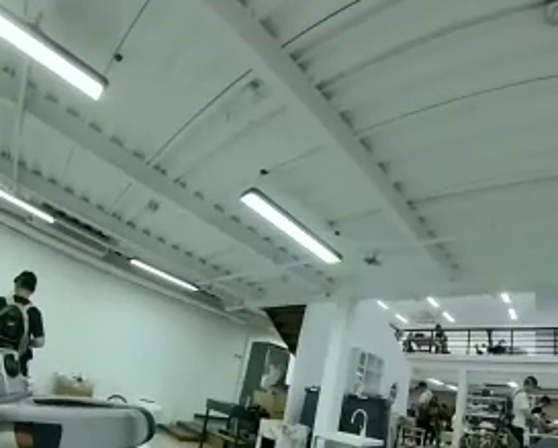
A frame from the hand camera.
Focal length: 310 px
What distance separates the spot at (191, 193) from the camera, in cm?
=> About 355.1 cm
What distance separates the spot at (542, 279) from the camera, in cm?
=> About 242.0 cm
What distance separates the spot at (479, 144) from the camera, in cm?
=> About 181.4 cm
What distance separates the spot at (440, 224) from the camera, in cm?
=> About 262.2 cm
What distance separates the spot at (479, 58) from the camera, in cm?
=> About 139.3 cm
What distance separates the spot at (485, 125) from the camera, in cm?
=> About 168.3 cm
